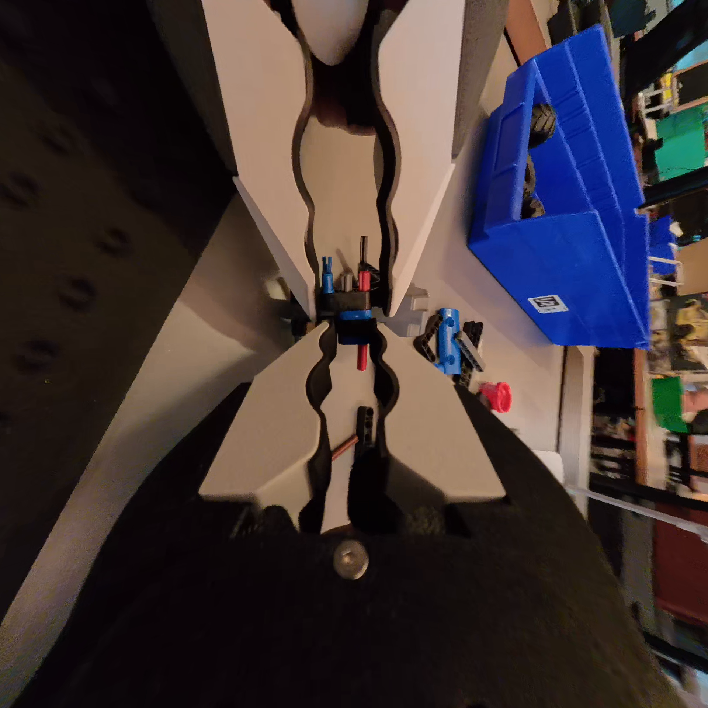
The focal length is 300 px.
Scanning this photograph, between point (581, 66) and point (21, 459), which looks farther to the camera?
point (581, 66)

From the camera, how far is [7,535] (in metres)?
0.086

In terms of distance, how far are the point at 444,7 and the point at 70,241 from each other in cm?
13.3

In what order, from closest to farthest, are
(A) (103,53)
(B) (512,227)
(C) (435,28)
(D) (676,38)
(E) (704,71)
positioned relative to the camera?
(C) (435,28) < (A) (103,53) < (B) (512,227) < (D) (676,38) < (E) (704,71)

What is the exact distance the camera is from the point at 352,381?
19.6 cm

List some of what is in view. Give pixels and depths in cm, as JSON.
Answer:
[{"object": "blue block", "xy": [354, 325], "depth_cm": 13.7}, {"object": "thin black rod", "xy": [363, 247], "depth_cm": 18.1}, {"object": "blue pin", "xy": [326, 274], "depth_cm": 13.4}, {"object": "red pin", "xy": [362, 354], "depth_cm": 14.4}]

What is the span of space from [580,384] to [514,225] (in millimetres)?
433

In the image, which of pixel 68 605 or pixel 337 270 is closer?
pixel 68 605

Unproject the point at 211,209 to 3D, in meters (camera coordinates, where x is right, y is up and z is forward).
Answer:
(-0.063, 0.064, 0.132)

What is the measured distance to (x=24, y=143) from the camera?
9.1 centimetres

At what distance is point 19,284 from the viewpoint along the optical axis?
0.292ft

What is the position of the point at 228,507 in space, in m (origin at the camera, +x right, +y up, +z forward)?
(-0.026, -0.031, 0.061)

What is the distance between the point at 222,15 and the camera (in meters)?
0.079

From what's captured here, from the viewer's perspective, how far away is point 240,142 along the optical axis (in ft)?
0.307

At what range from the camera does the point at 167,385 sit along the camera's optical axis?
12.9 cm

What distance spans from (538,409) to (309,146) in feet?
1.336

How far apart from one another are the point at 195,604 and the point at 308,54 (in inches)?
5.12

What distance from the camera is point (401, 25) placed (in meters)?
0.084
